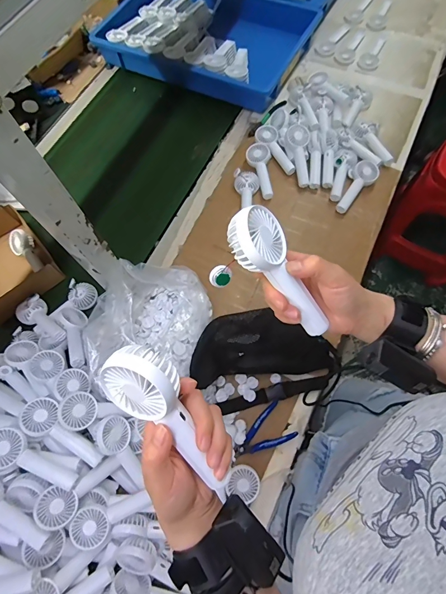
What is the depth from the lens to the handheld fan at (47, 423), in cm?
52.6
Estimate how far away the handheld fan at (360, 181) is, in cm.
78.2
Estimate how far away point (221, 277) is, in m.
0.32
